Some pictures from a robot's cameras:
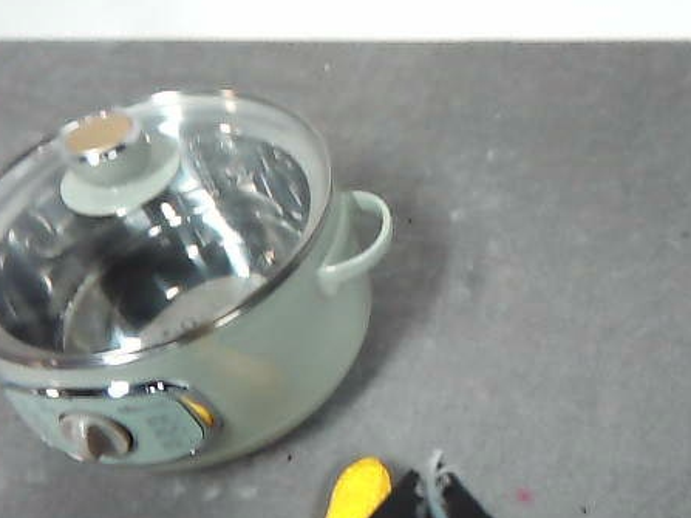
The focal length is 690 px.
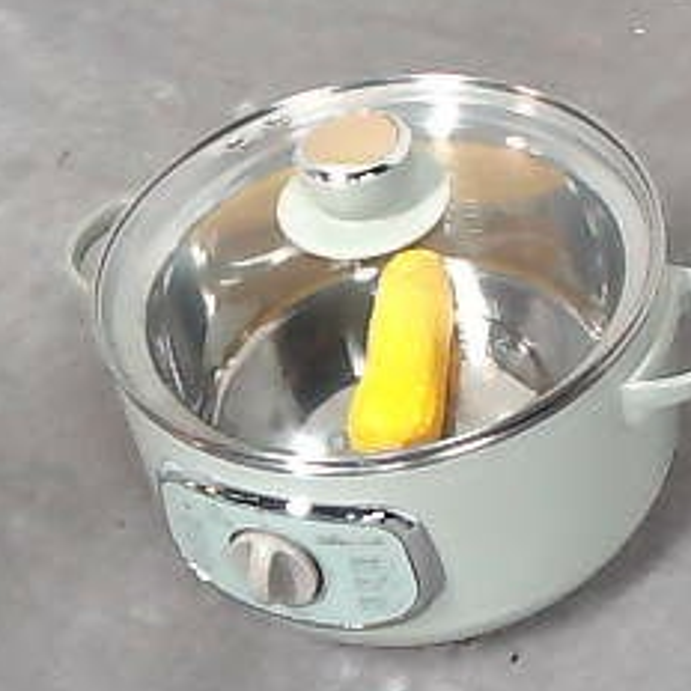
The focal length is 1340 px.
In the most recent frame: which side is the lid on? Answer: right
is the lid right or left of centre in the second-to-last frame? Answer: left
